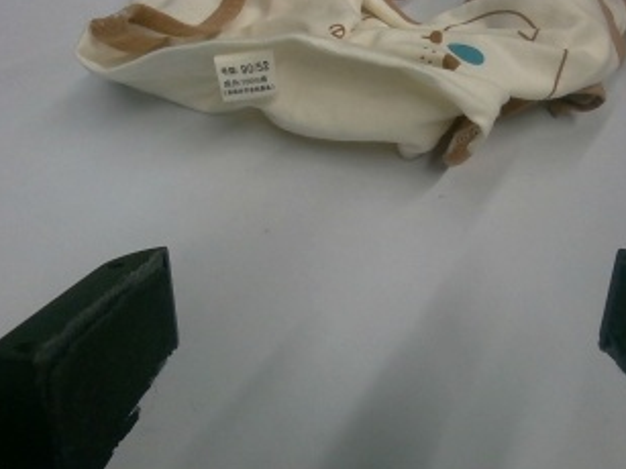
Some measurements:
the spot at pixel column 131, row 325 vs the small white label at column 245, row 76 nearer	The spot at pixel column 131, row 325.
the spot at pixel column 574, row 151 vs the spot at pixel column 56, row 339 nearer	The spot at pixel column 56, row 339.
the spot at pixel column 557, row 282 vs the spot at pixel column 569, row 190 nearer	The spot at pixel column 557, row 282.
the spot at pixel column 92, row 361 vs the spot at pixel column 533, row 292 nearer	The spot at pixel column 92, row 361.
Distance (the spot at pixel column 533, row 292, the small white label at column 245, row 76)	5 inches.
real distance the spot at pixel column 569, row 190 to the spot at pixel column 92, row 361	8 inches.
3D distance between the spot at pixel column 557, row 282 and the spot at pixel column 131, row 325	6 inches.
